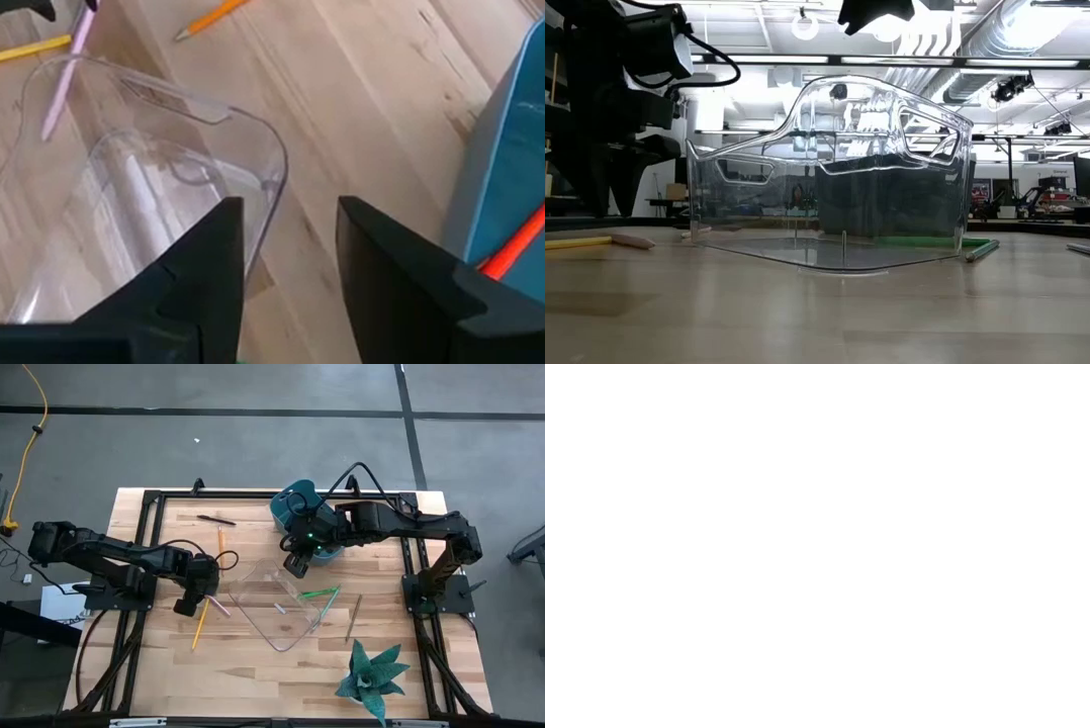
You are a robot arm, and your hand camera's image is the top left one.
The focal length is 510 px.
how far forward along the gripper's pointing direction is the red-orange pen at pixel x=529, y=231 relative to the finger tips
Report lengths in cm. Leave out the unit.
22.7
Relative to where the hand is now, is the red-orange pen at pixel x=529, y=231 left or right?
right
